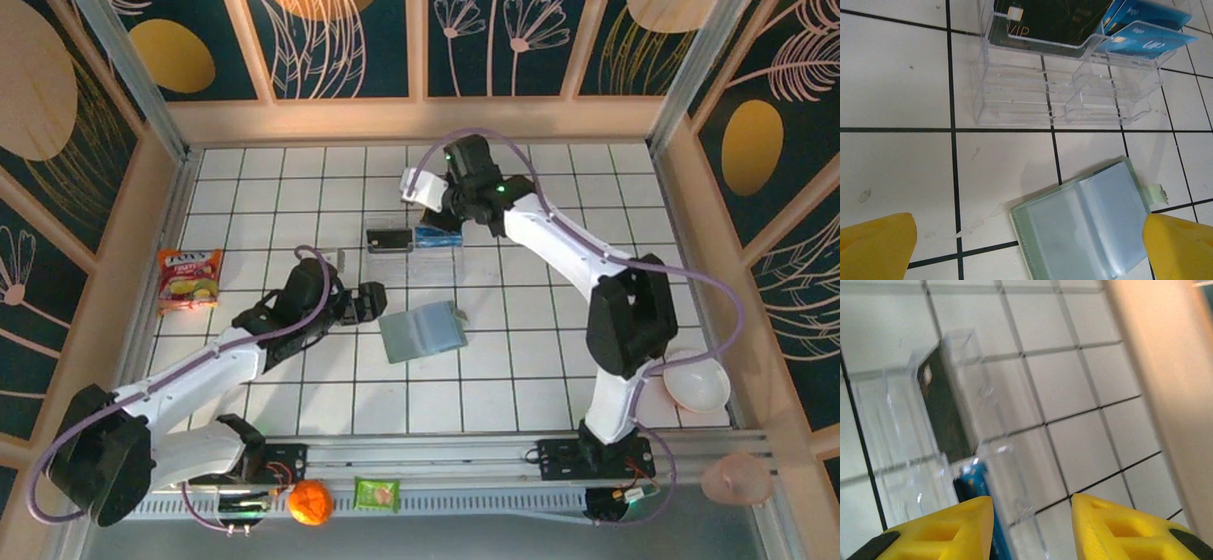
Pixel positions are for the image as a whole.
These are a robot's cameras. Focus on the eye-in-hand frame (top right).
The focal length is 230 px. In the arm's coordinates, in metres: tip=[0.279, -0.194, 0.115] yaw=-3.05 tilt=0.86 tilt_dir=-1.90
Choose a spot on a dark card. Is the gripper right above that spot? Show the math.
Dark card: at (1044, 20)
Spot straight below the gripper: (971, 218)
Gap right in the picture ≈ 0.026 m
Gap up in the picture ≈ 0.142 m
Picture right, in the arm's axes = (cos(yaw), sin(yaw)) = (cos(-3.05), sin(-3.05)) = (-0.996, -0.091)
Picture up, in the arm's axes = (-sin(yaw), cos(yaw)) = (0.091, -0.996)
Move = gap right × picture right + gap up × picture up = 0.026 × (-0.996, -0.091) + 0.142 × (0.091, -0.996) = (-0.013, -0.144) m
New position = tip + move = (0.279, -0.194) + (-0.013, -0.144) = (0.266, -0.338) m
Length of the move = √((-0.013)² + (-0.144)²) = 0.145 m
Lined up (within 0.02 m)? 0.145 ≥ 0.02, so no
